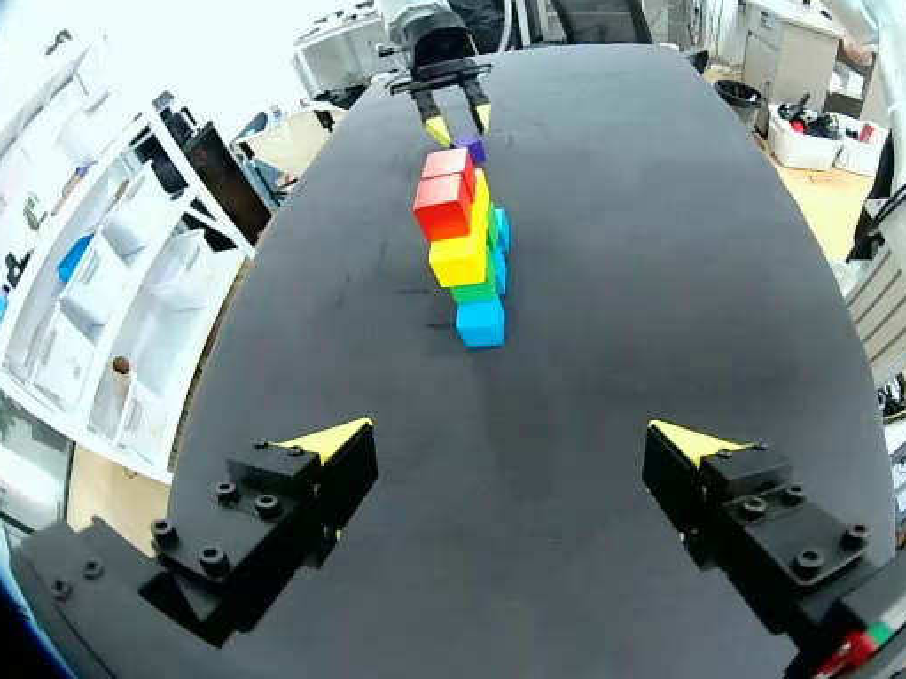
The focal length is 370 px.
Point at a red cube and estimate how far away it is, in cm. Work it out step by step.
Position in the image: (442, 206)
Endpoints: (437, 178), (447, 237)
Apparent size = √((447 - 437)² + (237 - 178)²) = 60 px
Real size ≈ 3.9 cm
Depth = focal length · real size / apparent size = 370 · 3.9 / 60 = 24.1 cm
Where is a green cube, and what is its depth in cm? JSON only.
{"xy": [481, 291], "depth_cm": 26.4}
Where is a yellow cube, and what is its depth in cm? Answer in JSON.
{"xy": [458, 259], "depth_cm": 23.2}
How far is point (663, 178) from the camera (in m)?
0.38
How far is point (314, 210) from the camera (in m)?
0.45
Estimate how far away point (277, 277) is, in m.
0.39
